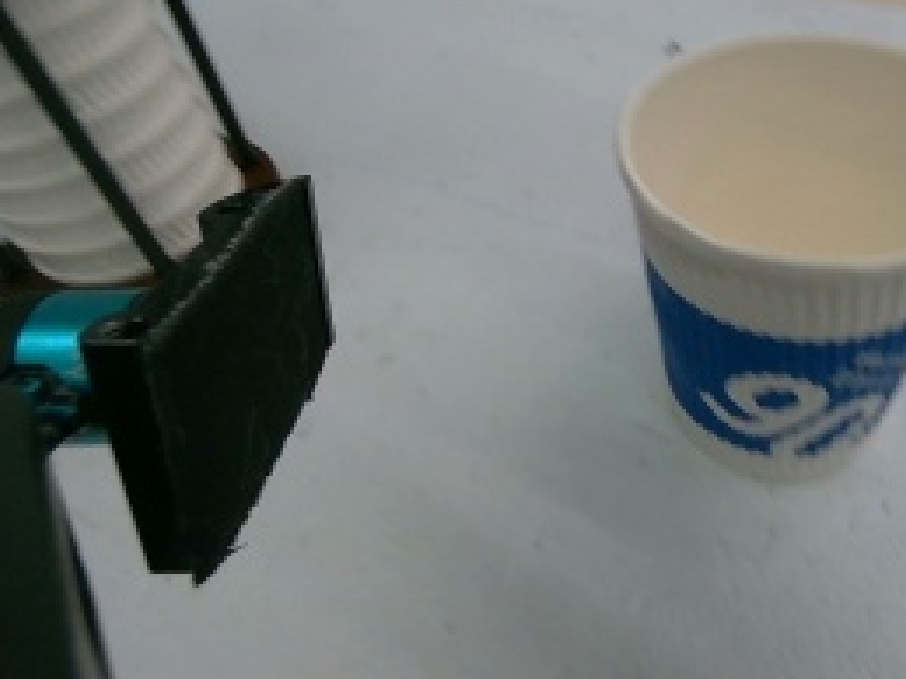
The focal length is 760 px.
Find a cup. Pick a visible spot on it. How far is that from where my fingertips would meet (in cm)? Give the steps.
Where the fingertips would meet: at (623, 302), depth ≈ 11.2 cm
Cup: at (792, 141), depth ≈ 18.7 cm
Ahead = object depth - fingertip depth = 18.7 - 11.2 = 7.5 cm
Right of the fingertips ≈ 4.7 cm
Down from the fingertips ≈ -3.5 cm
Total distance = √(ahead² + right² + down²) = √(7.5² + 4.7² + (-3.5)²) = 9.5 cm
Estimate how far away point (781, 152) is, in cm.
18.7
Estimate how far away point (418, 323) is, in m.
0.248
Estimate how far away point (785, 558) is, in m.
0.181
